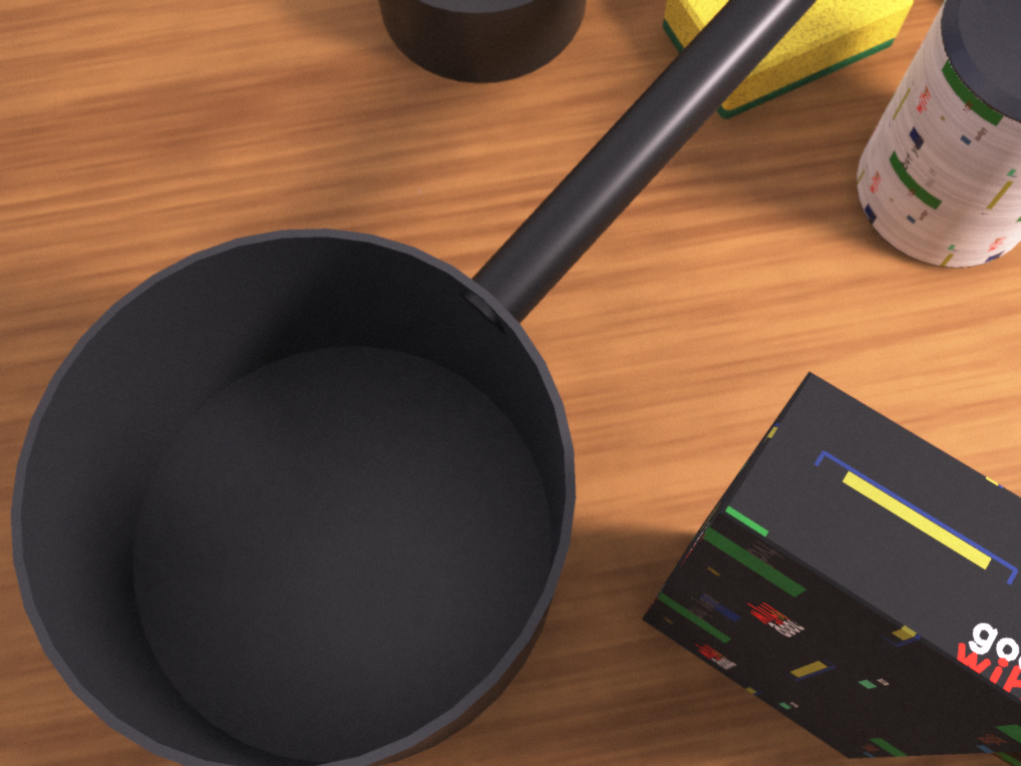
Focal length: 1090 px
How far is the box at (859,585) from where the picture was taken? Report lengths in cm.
approx. 23.3 centimeters
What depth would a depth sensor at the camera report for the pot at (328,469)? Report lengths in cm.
approx. 42.5 centimeters
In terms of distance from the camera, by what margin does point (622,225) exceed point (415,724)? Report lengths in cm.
approx. 7.0 centimeters
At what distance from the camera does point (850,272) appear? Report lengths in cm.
approx. 45.4 centimeters
